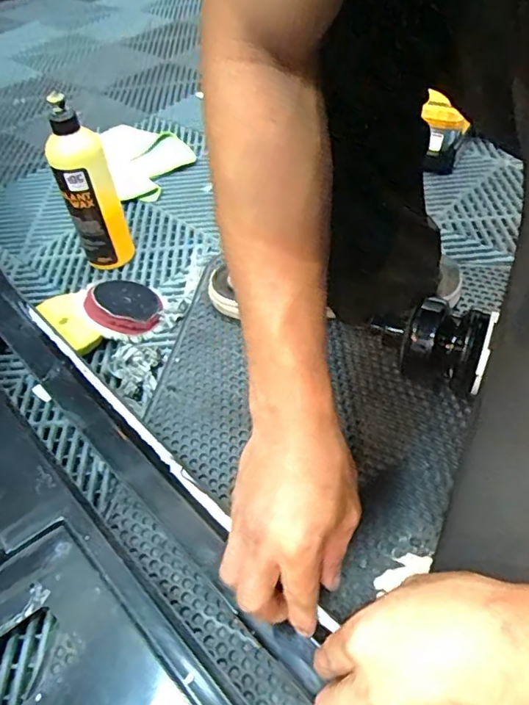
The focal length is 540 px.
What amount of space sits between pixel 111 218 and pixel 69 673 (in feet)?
1.575

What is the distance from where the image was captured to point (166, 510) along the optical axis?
471 mm

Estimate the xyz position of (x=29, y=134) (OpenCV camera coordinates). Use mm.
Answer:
(-432, -401, 995)

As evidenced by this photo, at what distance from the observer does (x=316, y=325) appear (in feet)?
1.141

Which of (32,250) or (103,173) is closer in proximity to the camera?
(103,173)

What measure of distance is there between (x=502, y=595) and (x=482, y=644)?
0.083ft

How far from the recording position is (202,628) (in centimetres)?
40.6

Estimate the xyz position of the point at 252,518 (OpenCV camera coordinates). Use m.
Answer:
(-0.008, 0.104, 0.338)

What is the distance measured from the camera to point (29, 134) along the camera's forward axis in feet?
3.263

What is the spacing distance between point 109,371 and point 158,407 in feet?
0.281

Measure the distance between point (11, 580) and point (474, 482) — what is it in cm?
35.6

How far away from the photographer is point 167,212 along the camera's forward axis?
0.784 m

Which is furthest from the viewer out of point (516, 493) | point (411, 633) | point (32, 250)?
point (32, 250)

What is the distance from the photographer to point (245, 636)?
0.398m

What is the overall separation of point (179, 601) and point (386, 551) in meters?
0.168

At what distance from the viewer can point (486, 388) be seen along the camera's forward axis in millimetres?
336

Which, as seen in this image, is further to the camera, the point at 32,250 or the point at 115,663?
the point at 32,250

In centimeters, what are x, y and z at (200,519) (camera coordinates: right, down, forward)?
(-5.5, 14.4, 46.5)

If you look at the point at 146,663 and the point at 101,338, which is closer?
the point at 146,663

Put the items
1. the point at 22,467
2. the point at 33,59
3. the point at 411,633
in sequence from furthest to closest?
the point at 33,59
the point at 22,467
the point at 411,633

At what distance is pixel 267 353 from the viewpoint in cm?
35.5

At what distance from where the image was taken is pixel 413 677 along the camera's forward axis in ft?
0.852

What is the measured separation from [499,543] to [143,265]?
549mm
